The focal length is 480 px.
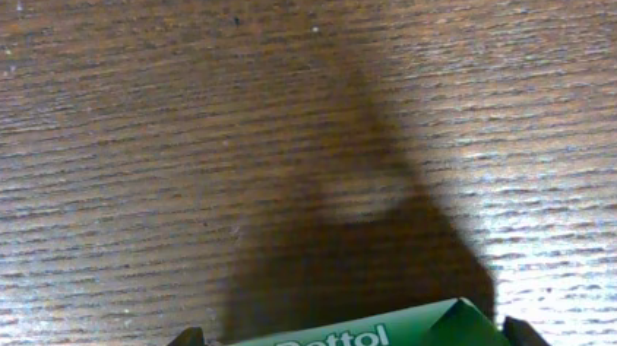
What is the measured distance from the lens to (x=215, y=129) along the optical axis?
0.294 ft

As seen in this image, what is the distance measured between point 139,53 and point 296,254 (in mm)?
48

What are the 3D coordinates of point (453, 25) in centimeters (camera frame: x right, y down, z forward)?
(2.6, -2.6, 8.3)

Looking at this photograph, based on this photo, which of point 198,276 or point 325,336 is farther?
point 198,276

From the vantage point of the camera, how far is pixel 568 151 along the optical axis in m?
0.089

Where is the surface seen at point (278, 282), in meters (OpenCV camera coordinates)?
(-0.006, 0.023, 0.098)

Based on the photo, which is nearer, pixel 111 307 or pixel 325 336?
pixel 325 336

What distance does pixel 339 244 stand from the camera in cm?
9.5

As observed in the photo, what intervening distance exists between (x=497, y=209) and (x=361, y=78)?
3.8 cm

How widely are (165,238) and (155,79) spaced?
0.031 metres

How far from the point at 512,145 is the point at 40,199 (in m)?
0.092

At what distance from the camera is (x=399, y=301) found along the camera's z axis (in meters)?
0.099

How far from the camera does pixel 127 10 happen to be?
0.084 m

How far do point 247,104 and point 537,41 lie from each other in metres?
0.053

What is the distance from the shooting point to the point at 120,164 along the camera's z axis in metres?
0.092

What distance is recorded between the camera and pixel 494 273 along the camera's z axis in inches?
3.79

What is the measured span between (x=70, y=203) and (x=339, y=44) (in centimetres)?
6.0

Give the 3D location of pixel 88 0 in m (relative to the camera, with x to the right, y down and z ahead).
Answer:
(-0.038, -0.030, 0.084)

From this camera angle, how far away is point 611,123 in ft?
0.285

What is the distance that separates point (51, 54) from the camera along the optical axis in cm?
8.7
